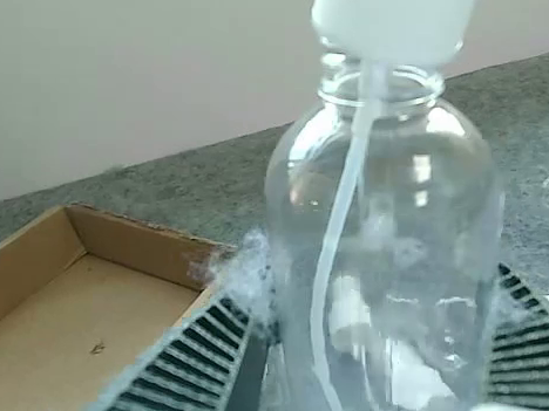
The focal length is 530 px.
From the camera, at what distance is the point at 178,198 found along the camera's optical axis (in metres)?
0.406

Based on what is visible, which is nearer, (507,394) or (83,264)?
(507,394)

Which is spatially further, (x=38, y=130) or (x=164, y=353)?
(x=38, y=130)

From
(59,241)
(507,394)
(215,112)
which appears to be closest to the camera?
(507,394)

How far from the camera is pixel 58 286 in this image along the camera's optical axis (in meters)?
0.341

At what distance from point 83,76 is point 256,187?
0.523 ft

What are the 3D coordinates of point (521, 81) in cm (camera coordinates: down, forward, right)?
(-10.9, 45.4, 21.7)

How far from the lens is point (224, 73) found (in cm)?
43.9

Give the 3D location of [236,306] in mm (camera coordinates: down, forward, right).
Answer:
(21, 109, -8)

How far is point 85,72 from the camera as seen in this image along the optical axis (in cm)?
41.4

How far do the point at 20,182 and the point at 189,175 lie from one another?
0.141 metres

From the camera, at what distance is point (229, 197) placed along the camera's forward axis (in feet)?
1.294

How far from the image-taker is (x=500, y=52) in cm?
49.0

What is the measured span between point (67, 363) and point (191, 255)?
0.084m

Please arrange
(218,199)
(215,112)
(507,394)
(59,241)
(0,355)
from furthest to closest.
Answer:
(215,112), (218,199), (59,241), (0,355), (507,394)

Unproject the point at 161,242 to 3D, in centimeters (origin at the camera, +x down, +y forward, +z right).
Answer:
(2.1, 30.8, -6.5)

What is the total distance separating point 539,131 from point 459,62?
0.416ft

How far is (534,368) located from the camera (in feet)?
0.271

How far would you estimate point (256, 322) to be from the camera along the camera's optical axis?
0.353 feet

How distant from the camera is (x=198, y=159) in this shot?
0.449 metres

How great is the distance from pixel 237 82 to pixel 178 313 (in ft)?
0.723

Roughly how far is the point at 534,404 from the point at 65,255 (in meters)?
0.325

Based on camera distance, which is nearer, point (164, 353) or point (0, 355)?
point (164, 353)
